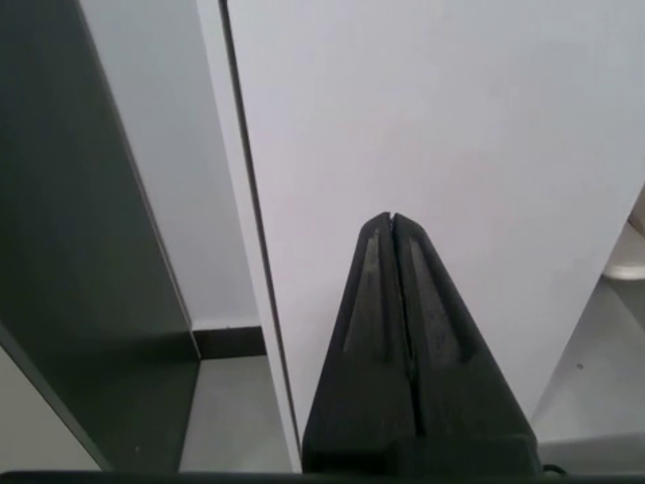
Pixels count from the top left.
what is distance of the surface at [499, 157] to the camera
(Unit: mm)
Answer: 219 millimeters
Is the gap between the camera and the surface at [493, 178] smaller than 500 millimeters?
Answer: yes
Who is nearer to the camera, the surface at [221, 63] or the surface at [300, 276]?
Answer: the surface at [221, 63]
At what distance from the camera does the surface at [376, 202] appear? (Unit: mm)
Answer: 234 millimeters
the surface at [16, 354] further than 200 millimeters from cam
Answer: yes
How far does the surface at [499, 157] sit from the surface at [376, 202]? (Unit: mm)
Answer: 67 millimeters
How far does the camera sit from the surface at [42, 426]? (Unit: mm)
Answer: 348 millimeters
